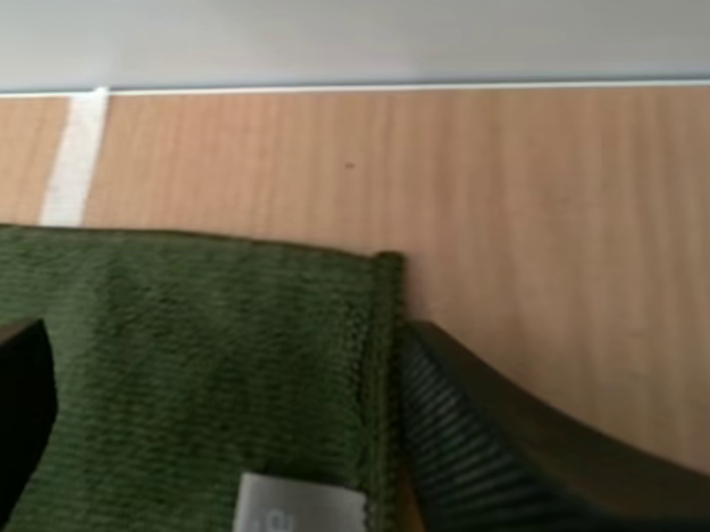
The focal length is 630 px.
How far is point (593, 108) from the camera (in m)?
0.13
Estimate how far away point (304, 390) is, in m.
0.13
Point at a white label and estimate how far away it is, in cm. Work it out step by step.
Location: (292, 519)
Edges: (234, 515), (367, 515)
Apparent size = 367 - 234 = 133 px
Real size ~ 2.6 cm
Depth = focal length * real size / apparent size = 630 * 2.6 / 133 = 12.3 cm
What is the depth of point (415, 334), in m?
0.11
